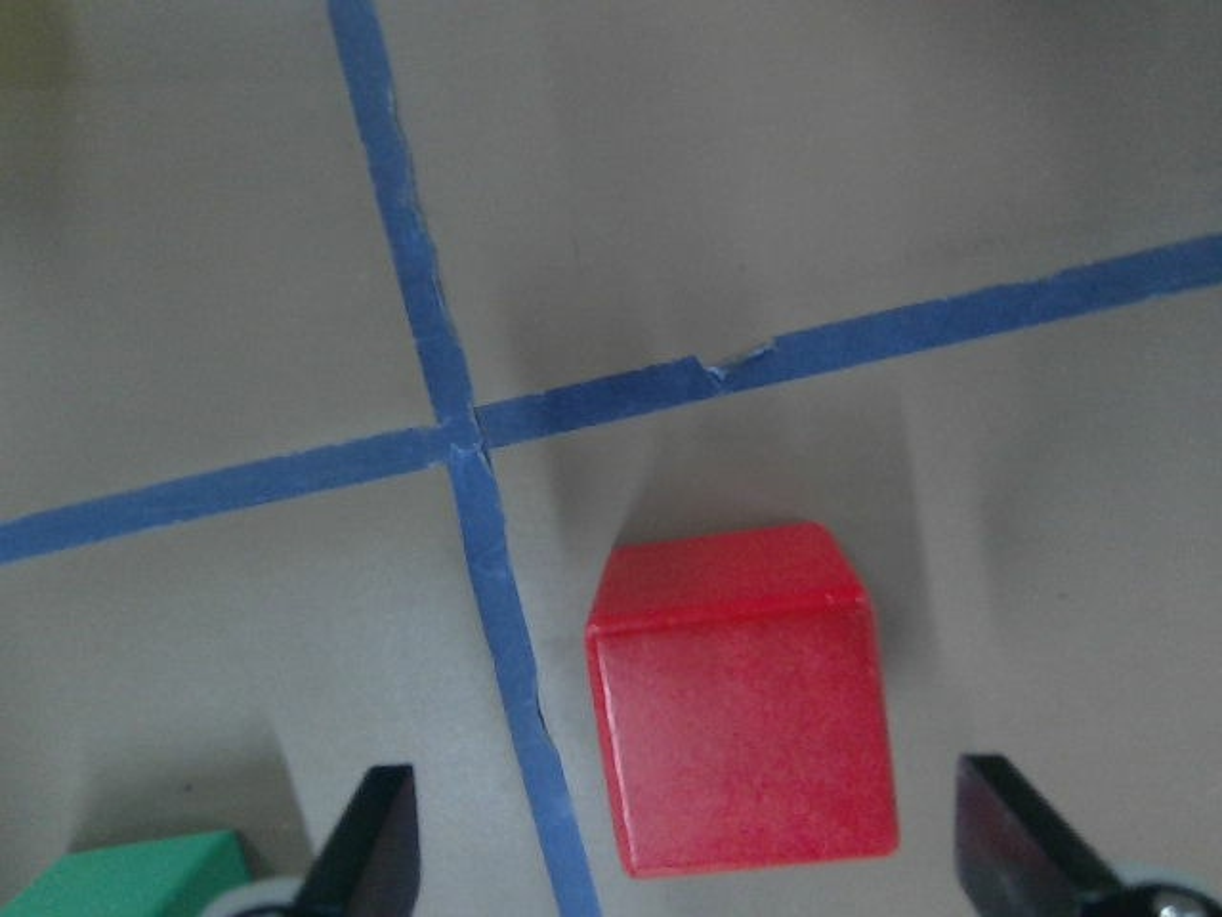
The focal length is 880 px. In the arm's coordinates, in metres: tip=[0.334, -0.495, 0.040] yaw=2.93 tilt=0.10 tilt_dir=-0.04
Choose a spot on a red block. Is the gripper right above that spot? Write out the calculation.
Red block: pixel (732, 650)
Where the gripper would land: (682, 784)
Error right in the image ≈ 0.009 m
Error up in the image ≈ 0.028 m
Image right, in the arm's axes = (cos(yaw), sin(yaw)) = (cos(2.93), sin(2.93)) = (-0.978, 0.210)
Image up, in the arm's axes = (-sin(yaw), cos(yaw)) = (-0.210, -0.978)
Move = error right × image right + error up × image up = 0.009 × (-0.978, 0.210) + 0.028 × (-0.210, -0.978) = (-0.015, -0.025) m
New position = tip + move = (0.334, -0.495) + (-0.015, -0.025) = (0.319, -0.520) m
Distance to move = √((-0.015)² + (-0.025)²) = 0.029 m
Lined up (within 0.02 m)? 0.029 ≥ 0.02, so no
